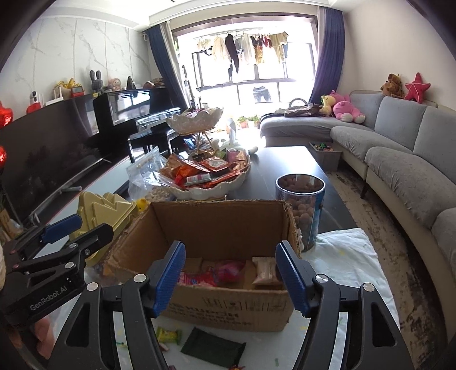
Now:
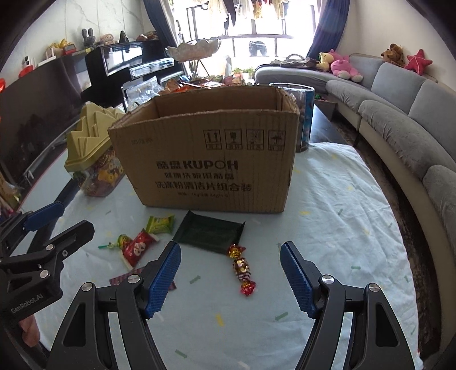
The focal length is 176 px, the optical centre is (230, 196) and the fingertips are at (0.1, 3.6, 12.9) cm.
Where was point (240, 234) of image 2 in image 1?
[241, 353]
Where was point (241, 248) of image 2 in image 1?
[240, 367]
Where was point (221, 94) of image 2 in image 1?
[226, 210]
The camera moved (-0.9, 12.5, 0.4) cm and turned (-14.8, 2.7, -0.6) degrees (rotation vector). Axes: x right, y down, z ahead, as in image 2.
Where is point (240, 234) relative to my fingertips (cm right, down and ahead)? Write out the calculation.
Match in image 1: (241, 353)
Lens distortion: too large to triangulate
Depth by eye ≈ 22.3 cm
Right of the camera = (x - centre x) · depth / focal length = (240 - 230) · 22.3 / 176 = 1.3 cm
Down from the camera = (y - centre y) · depth / focal length = (234 - 196) · 22.3 / 176 = 4.8 cm
From the fingertips = (right, down, depth) - fingertips = (1.3, 4.8, 22.3) - (0.1, 3.6, 12.9) = (1.2, 1.2, 9.4) cm
Between the fingers? no
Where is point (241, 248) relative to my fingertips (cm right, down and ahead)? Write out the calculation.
Match in image 1: (240, 367)
Lens distortion: too large to triangulate
Depth by eye ≈ 20.4 cm
Right of the camera ≈ 1.3 cm
Down from the camera ≈ 6.3 cm
From the fingertips = (right, down, depth) - fingertips = (1.3, 6.3, 20.4) - (0.1, 3.6, 12.9) = (1.2, 2.7, 7.5) cm
Between the fingers? no
